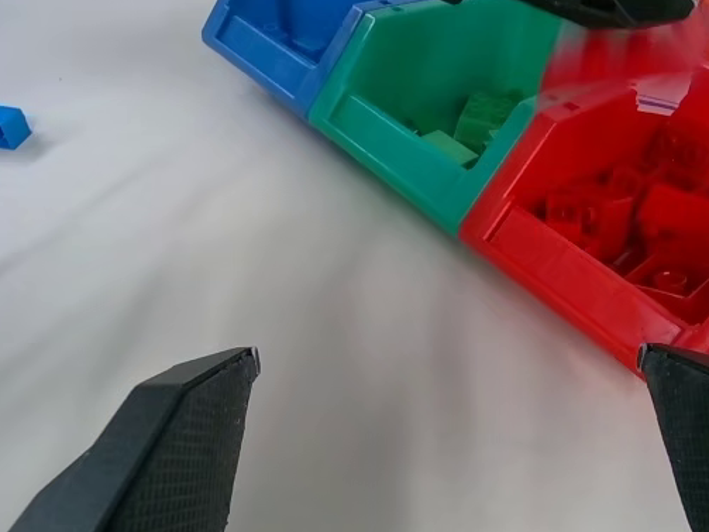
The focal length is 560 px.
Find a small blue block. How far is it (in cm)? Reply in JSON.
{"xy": [4, 129], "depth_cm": 28.4}
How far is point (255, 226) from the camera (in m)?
0.279
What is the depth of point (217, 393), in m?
0.081
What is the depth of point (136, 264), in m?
0.252
